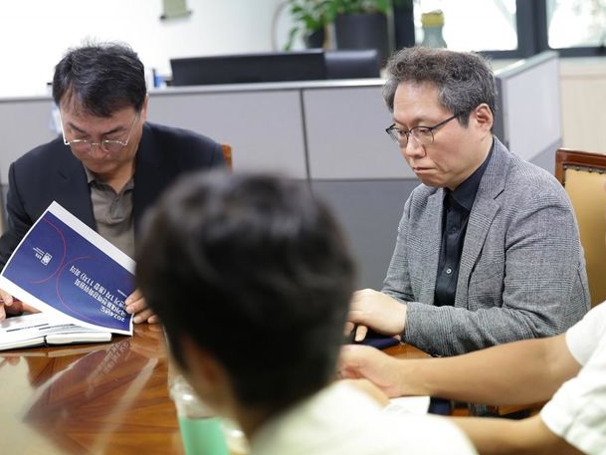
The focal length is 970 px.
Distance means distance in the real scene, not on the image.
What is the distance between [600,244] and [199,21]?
408cm

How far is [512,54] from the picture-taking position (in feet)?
20.4

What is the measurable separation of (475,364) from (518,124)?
7.26ft

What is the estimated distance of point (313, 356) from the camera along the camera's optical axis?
742mm

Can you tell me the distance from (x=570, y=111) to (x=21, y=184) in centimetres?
393

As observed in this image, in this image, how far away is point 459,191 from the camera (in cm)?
197

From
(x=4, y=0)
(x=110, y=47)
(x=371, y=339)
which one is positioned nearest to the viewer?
(x=371, y=339)

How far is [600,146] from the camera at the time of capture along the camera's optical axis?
5.55 m

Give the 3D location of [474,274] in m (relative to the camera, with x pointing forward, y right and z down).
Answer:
(1.88, 0.33, 0.09)

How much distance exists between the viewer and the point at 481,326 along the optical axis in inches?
69.1

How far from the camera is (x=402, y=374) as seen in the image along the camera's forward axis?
1454mm

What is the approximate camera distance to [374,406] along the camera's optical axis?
0.80 m

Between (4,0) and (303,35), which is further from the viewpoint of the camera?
(303,35)

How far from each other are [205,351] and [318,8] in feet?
18.7

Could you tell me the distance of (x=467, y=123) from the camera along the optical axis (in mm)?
1936

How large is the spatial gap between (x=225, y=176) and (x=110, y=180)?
1677 mm

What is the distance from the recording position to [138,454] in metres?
1.35

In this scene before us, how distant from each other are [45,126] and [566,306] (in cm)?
265

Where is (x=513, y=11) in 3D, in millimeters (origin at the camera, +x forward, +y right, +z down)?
(6159, 1349, -1381)

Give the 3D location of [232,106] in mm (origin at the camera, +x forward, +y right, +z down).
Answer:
(3651, -267, -458)

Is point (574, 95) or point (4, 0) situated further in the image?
point (574, 95)

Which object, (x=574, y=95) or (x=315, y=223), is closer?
(x=315, y=223)

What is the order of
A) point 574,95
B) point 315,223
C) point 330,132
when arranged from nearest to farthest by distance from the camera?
point 315,223, point 330,132, point 574,95
